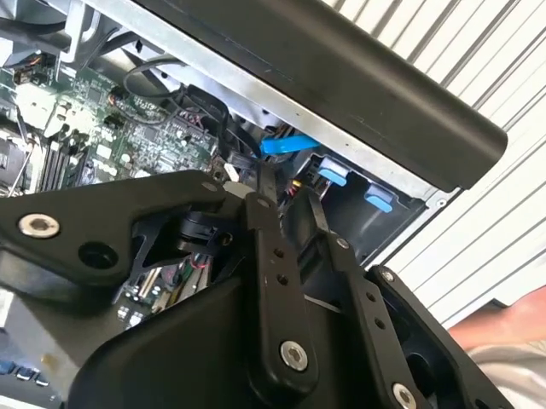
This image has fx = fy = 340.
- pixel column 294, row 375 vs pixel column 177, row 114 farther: pixel column 177, row 114
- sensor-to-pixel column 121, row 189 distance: 90 millimeters
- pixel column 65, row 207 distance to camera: 75 millimeters
